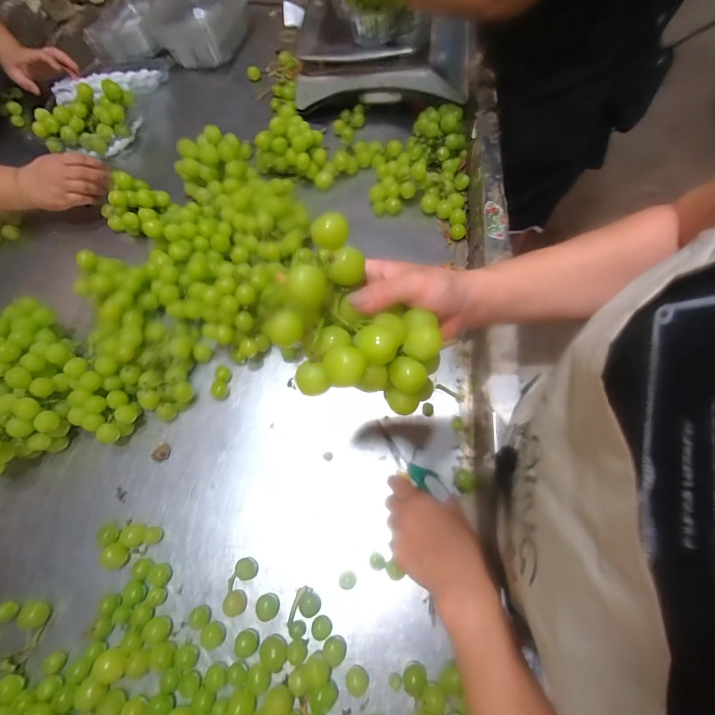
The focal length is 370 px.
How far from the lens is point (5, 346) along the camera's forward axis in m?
0.461

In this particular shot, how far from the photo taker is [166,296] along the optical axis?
0.557 meters

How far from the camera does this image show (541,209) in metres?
0.820

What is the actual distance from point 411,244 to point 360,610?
1.733 feet

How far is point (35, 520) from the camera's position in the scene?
473 mm

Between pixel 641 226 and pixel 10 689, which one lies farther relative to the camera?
pixel 10 689

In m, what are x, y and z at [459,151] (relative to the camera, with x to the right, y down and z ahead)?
(0.185, -0.374, 0.675)

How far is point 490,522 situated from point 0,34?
119.1cm

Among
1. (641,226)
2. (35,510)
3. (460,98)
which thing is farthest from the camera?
(460,98)

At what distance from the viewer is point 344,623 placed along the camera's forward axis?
16.27 inches

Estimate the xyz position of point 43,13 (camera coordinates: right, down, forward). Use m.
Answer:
(-0.743, -0.814, 0.880)

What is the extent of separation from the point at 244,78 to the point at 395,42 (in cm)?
32.9

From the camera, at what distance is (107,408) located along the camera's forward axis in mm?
487

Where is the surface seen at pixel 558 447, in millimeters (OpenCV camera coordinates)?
(107, 48, 197)

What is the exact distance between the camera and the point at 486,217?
51.7cm

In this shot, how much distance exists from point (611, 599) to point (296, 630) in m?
0.374

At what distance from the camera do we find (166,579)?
43.3 centimetres

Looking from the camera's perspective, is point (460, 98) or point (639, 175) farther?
point (639, 175)

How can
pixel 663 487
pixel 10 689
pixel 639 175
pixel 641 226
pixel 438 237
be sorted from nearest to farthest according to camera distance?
pixel 663 487 < pixel 641 226 < pixel 10 689 < pixel 438 237 < pixel 639 175

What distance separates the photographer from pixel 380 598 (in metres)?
0.424

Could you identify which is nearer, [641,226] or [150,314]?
[641,226]

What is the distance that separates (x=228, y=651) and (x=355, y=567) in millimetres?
158

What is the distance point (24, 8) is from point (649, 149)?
7.644ft
